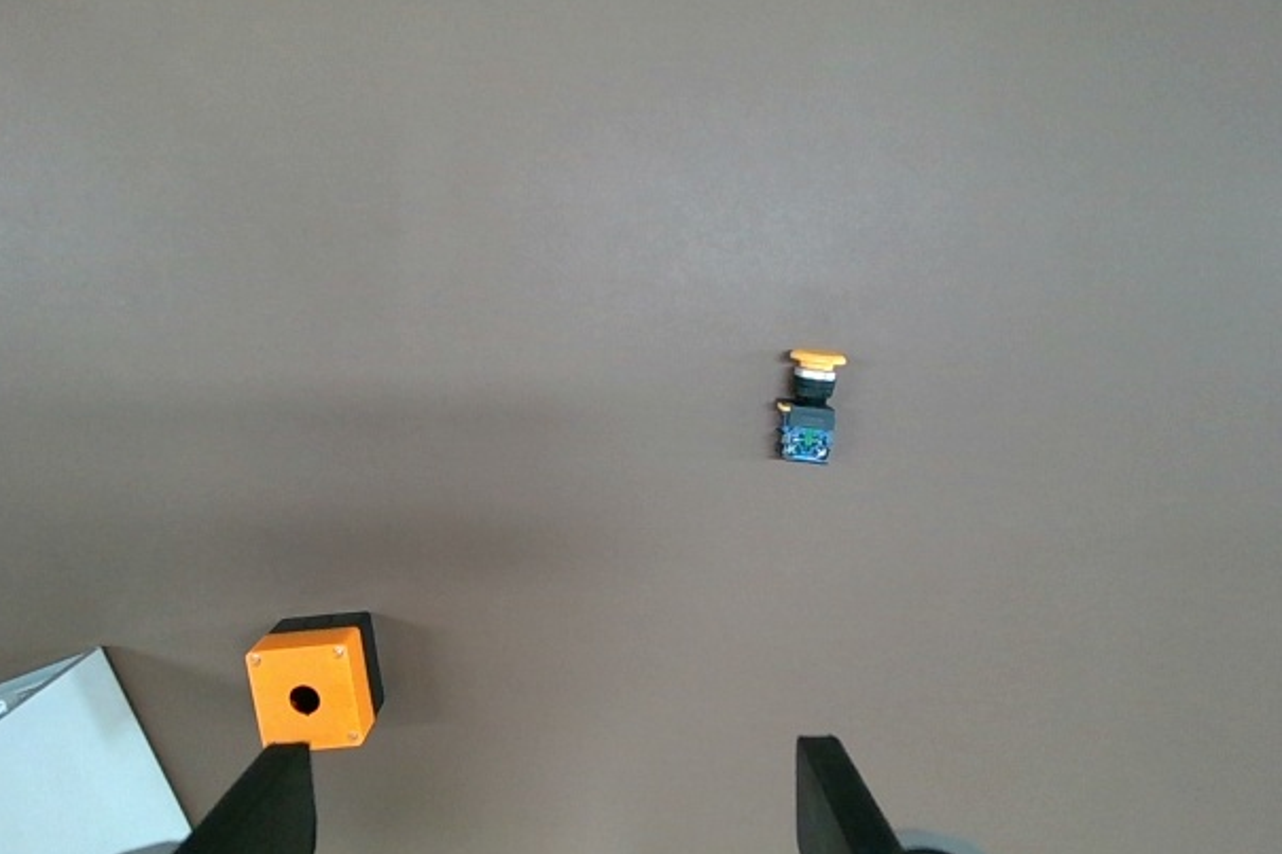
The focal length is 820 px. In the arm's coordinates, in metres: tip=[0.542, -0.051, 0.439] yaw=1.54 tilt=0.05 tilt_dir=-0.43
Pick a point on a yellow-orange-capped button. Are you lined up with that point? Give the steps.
Yellow-orange-capped button: pixel (810, 407)
Spot straight below the gripper: (600, 436)
Gap right in the picture ≈ 0.148 m
Gap up in the picture ≈ 0.022 m
Picture right, in the arm's axes = (cos(yaw), sin(yaw)) = (cos(1.54), sin(1.54)) = (0.031, 1.000)
Picture up, in the arm's axes = (-sin(yaw), cos(yaw)) = (-1.000, 0.031)
Move = gap right × picture right + gap up × picture up = 0.148 × (0.031, 1.000) + 0.022 × (-1.000, 0.031) = (-0.017, 0.149) m
Goal = tip + move = (0.542, -0.051) + (-0.017, 0.149) = (0.525, 0.098) m
Length of the move = √((-0.017)² + 0.149²) = 0.150 m
Lined up (within 0.02 m)? 0.150 ≥ 0.02, so no
